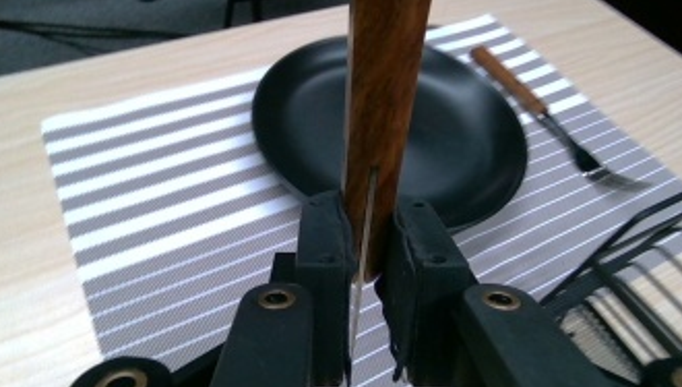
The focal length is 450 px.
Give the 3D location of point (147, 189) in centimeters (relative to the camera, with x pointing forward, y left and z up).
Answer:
(31.1, 13.6, 0.3)

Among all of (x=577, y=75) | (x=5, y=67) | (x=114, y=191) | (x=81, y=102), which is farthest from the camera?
(x=5, y=67)

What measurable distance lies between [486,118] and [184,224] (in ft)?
0.82

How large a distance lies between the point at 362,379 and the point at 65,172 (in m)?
0.25

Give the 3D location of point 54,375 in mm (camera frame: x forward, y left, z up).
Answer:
(232, 155, -98)

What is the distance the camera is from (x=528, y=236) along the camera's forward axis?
0.33m

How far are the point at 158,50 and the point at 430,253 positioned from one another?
0.40 metres

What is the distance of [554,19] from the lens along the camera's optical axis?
51.7cm

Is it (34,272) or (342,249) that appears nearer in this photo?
(342,249)

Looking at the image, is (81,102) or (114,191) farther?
(81,102)

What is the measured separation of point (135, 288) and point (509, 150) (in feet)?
0.92

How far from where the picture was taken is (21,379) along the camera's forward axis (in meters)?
0.23

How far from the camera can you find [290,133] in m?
0.34

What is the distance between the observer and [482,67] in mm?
438

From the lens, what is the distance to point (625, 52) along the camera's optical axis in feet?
1.62

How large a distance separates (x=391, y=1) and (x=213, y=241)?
25.0 cm

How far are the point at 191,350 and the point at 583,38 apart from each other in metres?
0.50

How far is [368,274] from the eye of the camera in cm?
10.6

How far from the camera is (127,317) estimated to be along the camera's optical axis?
25.5cm

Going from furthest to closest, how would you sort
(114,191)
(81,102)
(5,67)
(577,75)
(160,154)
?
(5,67)
(577,75)
(81,102)
(160,154)
(114,191)

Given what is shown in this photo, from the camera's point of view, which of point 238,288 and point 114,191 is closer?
point 238,288

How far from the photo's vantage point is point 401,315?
0.285 feet

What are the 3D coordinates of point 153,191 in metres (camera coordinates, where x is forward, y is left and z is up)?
(0.311, 0.131, 0.001)
